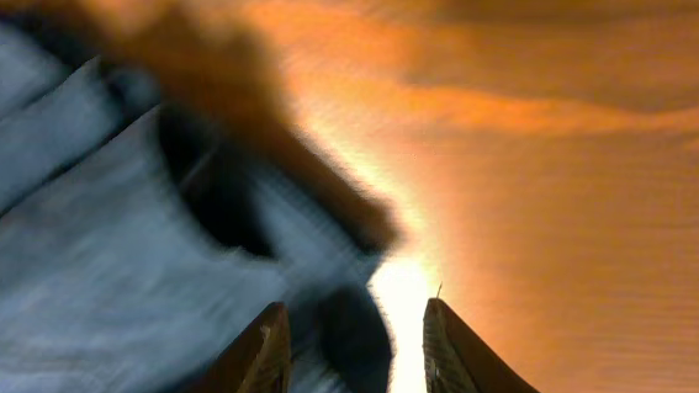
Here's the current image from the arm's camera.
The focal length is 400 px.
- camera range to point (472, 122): 0.17 m
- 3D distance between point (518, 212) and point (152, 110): 0.17 m
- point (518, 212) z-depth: 0.18 m
